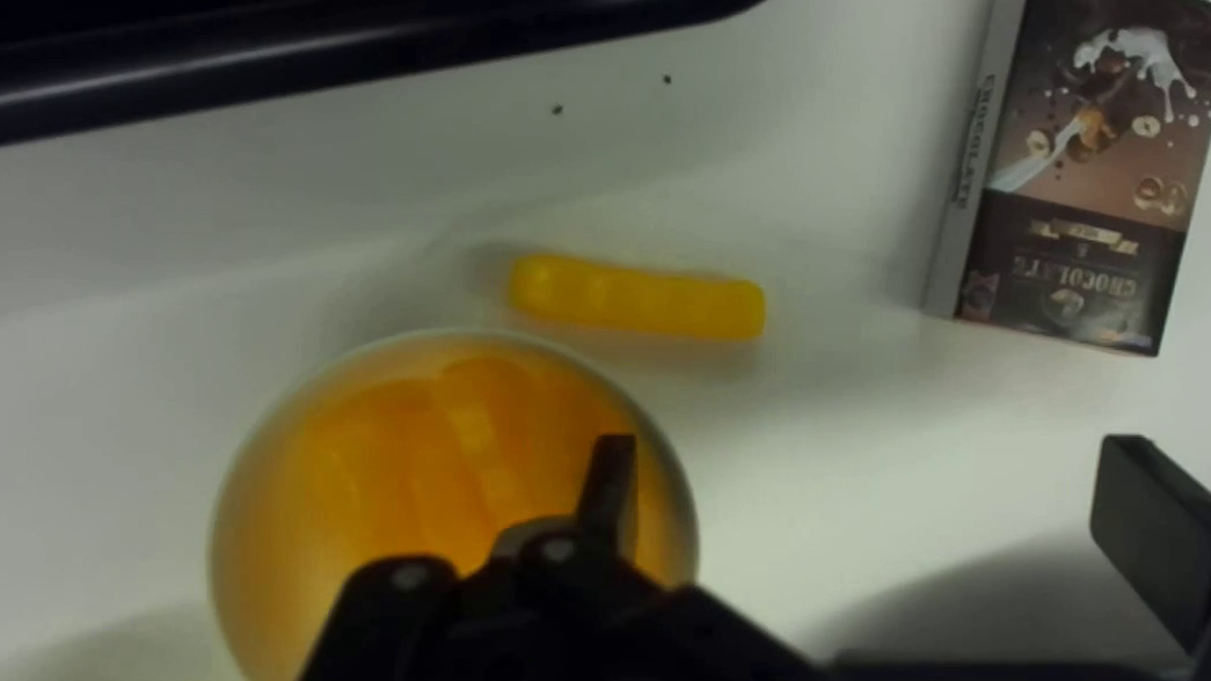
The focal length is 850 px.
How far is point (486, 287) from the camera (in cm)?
17.6
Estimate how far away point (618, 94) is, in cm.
17.6
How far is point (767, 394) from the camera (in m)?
0.190
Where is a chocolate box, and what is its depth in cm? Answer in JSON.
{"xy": [1108, 49], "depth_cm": 17.1}
